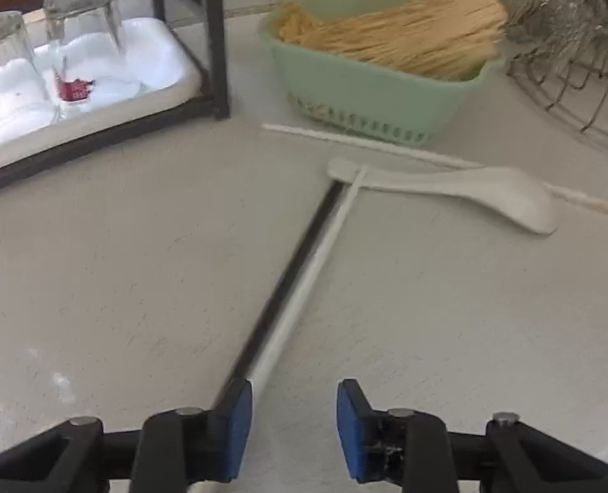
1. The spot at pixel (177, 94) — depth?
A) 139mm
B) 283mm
B
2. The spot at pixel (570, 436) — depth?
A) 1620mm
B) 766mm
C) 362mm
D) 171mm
D
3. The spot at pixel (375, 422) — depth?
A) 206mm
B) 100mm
B
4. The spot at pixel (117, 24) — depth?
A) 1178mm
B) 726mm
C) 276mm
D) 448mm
C
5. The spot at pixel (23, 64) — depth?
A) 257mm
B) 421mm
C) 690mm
A
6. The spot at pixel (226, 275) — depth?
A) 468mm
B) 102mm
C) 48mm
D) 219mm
D
